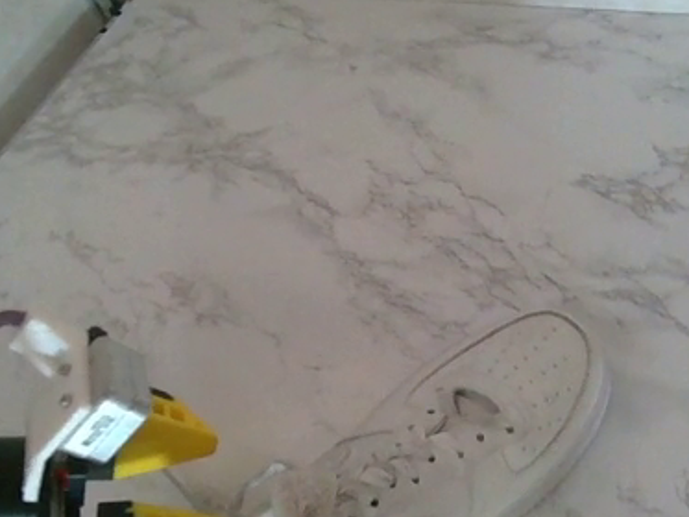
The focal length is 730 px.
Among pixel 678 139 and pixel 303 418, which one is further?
pixel 678 139

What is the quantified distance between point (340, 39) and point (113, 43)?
27.5 centimetres

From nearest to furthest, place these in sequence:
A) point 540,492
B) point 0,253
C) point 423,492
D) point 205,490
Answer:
point 423,492 < point 540,492 < point 205,490 < point 0,253

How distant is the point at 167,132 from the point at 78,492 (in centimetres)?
41.6

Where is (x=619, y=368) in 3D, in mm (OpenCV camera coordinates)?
(155, 63, 418)

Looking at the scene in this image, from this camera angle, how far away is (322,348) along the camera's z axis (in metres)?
0.48

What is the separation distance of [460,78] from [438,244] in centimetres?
16.3

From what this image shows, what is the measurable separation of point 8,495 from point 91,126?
1.591ft

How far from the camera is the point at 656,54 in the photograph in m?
0.55

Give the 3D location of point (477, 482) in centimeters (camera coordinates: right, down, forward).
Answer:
(6.3, 10.6, 34.0)

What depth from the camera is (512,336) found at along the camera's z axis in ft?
1.29

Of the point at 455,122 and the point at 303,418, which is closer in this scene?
the point at 303,418

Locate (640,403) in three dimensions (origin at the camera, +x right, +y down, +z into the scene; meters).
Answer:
(0.161, 0.080, 0.402)

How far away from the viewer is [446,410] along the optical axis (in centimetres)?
36.2

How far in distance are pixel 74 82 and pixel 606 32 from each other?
521 millimetres

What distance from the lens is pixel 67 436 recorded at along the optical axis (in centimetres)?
28.8

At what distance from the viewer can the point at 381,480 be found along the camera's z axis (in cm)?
33.2

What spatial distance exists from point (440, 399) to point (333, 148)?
0.922ft

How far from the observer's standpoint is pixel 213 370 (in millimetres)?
496

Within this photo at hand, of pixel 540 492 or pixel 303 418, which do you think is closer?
pixel 540 492

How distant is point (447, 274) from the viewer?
0.49m

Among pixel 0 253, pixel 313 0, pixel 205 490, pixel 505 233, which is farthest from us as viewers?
pixel 313 0

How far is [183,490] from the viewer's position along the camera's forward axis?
44.7 centimetres
